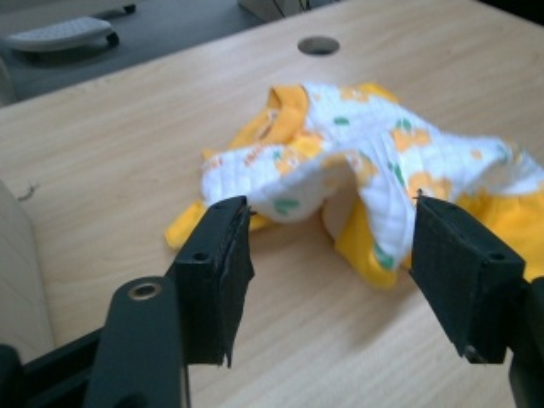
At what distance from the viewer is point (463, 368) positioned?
0.623 feet

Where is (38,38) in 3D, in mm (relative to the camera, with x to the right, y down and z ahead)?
(-906, -644, 1482)

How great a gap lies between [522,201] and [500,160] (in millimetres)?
46

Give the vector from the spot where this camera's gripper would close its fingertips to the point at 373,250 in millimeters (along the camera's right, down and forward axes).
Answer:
(35, 16, 71)

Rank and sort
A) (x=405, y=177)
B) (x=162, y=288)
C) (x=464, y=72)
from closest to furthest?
(x=162, y=288) → (x=405, y=177) → (x=464, y=72)

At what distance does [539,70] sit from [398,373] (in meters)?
0.356

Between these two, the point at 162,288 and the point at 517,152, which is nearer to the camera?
the point at 162,288

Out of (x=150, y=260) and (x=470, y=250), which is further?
(x=150, y=260)

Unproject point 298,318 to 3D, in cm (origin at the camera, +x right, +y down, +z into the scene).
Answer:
(1.6, 6.7, 21.6)

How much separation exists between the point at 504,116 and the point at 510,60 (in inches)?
4.22

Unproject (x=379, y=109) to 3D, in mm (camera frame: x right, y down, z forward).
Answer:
(90, -78, 302)

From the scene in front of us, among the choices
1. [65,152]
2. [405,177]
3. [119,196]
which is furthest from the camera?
[65,152]

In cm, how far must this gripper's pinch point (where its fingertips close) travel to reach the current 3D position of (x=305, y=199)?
9.9

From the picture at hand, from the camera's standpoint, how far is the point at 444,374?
0.189 m

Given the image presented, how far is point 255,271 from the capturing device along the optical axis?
239 millimetres

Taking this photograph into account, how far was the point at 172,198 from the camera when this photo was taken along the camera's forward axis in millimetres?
285

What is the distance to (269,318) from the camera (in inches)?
8.55

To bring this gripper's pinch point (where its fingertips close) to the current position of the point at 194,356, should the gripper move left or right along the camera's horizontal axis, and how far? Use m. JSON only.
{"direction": "left", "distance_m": 0.033}

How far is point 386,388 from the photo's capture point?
187mm

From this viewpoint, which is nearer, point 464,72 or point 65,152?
point 65,152

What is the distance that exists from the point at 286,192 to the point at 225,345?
13.6 centimetres

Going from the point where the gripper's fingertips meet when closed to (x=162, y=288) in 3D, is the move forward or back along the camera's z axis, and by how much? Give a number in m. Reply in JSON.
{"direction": "back", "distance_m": 0.043}

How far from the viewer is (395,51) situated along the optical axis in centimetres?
40.5

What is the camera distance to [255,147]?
0.896ft

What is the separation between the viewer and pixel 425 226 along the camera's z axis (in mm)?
91

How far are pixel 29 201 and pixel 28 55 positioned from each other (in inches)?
64.19
